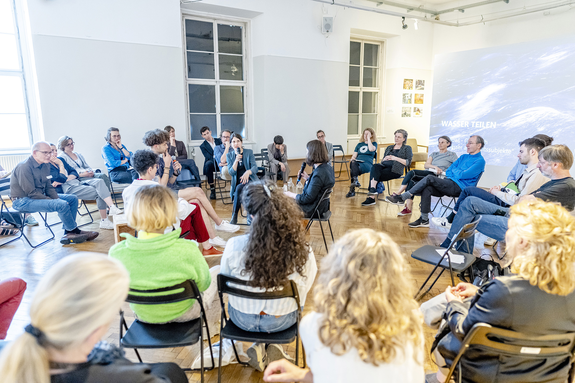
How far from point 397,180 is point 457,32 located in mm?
4839

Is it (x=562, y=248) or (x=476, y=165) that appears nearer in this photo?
(x=562, y=248)

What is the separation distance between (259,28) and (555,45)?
5.67 metres

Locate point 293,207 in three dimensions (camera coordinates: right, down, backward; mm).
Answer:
(30, 86, -1930)

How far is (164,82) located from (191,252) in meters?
5.90

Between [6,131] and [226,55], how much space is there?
14.5ft

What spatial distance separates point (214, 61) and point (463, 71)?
548 cm

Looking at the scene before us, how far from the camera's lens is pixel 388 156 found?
6.24 metres

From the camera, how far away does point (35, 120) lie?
21.1 feet

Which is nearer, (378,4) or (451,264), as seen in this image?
(451,264)

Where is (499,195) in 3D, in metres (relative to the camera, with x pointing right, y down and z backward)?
(2.15, 0.04, -3.71)

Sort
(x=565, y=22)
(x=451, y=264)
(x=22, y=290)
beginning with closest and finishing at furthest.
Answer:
(x=22, y=290), (x=451, y=264), (x=565, y=22)

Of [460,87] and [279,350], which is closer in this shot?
[279,350]

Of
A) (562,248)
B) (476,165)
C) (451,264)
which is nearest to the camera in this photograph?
(562,248)

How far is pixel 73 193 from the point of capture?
4.87 m

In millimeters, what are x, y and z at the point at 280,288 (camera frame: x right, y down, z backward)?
(-33, 481, -1813)

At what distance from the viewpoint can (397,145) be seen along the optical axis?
6.29m

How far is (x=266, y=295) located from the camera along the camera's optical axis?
1.76 metres

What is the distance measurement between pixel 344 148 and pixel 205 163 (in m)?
4.12

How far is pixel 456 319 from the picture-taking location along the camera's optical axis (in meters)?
1.65

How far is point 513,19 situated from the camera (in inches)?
336

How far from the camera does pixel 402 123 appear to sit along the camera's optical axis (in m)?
10.6

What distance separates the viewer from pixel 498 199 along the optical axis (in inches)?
159
